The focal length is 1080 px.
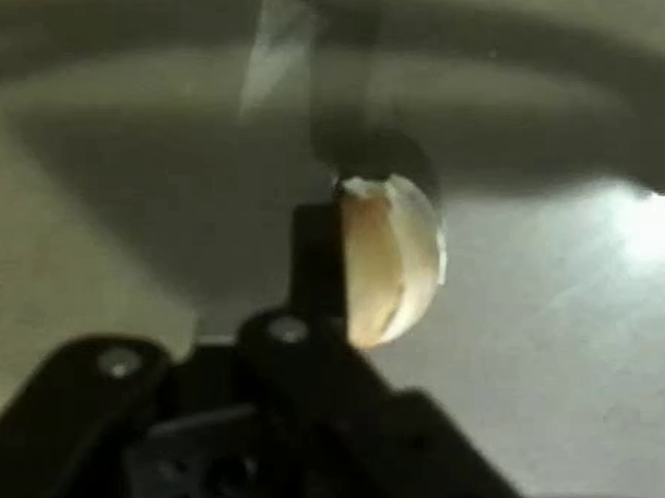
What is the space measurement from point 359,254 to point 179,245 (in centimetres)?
3.9

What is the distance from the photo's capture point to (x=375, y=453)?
0.314 feet

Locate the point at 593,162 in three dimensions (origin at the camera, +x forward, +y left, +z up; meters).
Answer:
(0.177, -0.043, 0.014)

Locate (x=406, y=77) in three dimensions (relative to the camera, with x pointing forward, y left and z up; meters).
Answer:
(0.176, -0.012, 0.028)

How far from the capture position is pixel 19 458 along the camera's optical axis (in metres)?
0.102

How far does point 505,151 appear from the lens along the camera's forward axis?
178 millimetres

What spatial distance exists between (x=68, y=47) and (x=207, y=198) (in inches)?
1.38

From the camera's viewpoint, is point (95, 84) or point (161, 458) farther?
point (95, 84)

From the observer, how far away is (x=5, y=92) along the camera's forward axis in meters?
0.188

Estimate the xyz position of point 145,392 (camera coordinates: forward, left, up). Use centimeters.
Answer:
(11.3, 1.9, -1.5)

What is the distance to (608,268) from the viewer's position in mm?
183

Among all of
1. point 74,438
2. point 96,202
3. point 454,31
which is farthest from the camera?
point 96,202

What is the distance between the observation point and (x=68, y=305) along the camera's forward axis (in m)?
0.202

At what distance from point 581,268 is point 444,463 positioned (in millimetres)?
96

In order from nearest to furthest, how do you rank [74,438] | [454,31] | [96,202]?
1. [74,438]
2. [454,31]
3. [96,202]

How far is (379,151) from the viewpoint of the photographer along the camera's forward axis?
0.596 feet

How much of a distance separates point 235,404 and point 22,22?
9.4 centimetres

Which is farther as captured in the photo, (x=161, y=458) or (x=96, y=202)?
(x=96, y=202)

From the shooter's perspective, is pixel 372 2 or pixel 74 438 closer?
pixel 74 438

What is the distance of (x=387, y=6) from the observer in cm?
17.2

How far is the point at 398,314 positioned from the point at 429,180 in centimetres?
2.4

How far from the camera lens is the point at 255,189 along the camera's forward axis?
0.615 ft
